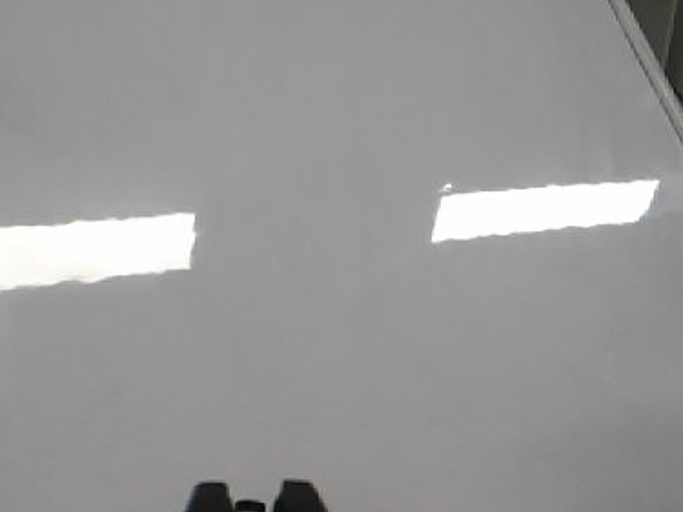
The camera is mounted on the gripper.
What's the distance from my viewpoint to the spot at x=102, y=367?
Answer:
approximately 37.2 cm
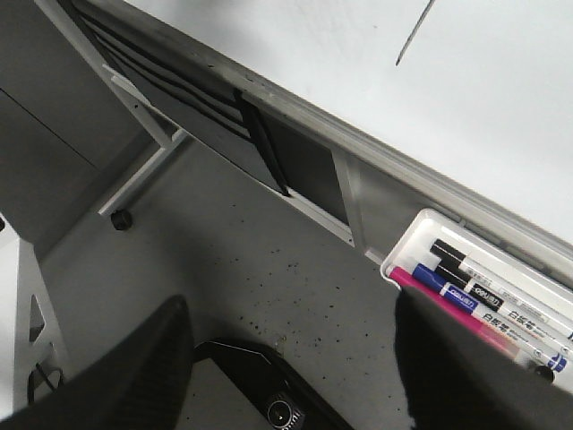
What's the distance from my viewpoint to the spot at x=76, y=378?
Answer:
approximately 7.7 cm
